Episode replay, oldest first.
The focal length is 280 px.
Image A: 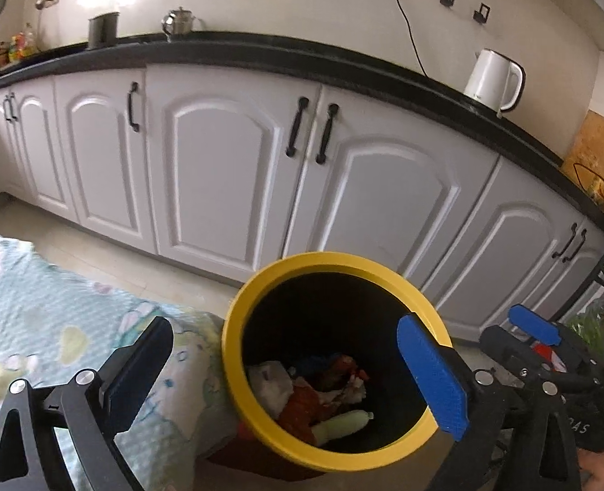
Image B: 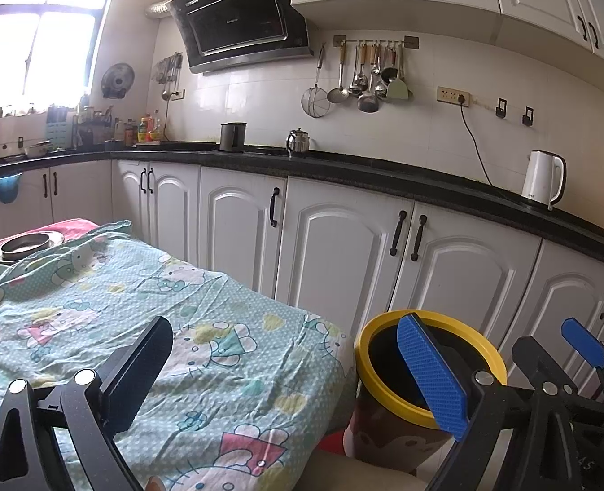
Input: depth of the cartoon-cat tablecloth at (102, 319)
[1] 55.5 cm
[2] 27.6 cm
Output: 2
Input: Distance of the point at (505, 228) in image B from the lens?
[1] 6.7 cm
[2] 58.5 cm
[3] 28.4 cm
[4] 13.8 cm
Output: 2
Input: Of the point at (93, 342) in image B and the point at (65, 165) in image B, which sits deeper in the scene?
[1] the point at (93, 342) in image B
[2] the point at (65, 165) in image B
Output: 2
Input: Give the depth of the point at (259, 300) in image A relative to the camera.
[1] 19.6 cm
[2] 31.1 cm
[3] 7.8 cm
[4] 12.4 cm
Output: 2
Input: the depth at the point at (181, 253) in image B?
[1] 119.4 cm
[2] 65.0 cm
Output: 1
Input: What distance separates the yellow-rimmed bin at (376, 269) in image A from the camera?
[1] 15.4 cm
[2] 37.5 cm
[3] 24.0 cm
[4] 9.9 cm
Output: 2
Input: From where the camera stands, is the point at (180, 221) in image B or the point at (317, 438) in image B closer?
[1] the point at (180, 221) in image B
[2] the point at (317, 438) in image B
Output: 2
